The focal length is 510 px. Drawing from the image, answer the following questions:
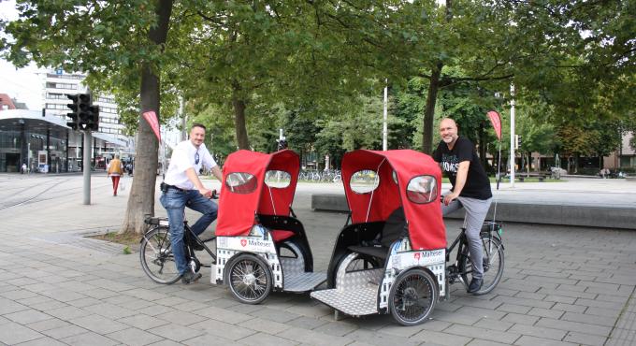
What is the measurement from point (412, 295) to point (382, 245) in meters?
0.74

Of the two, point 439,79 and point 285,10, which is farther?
point 439,79

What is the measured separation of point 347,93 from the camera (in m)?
14.9

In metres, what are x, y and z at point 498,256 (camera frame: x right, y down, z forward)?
(2.17, 1.01, 6.17)

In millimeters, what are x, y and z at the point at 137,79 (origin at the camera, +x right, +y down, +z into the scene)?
(-3014, -1550, 8555)

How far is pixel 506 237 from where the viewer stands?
413 inches

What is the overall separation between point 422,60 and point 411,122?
1429 inches

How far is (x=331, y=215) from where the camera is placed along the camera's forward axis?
46.8ft

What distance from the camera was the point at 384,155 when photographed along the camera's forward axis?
4898 mm

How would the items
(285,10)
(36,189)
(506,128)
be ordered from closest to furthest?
1. (285,10)
2. (36,189)
3. (506,128)

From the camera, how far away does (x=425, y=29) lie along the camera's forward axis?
1048 centimetres

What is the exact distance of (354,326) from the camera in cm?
471

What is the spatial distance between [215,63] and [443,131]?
6358 mm

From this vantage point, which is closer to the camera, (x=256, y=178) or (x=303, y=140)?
(x=256, y=178)

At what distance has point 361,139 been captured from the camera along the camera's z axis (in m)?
45.3

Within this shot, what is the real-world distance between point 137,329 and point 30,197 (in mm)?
20118

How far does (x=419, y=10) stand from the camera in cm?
1036

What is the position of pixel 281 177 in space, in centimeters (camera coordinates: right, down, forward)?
(-44, 5, 632)

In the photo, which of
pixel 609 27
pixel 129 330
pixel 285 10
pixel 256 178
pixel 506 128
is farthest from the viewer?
pixel 506 128

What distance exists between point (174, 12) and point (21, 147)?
180 ft

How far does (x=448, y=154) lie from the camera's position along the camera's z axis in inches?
223

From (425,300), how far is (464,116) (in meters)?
38.7

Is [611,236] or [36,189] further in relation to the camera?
[36,189]
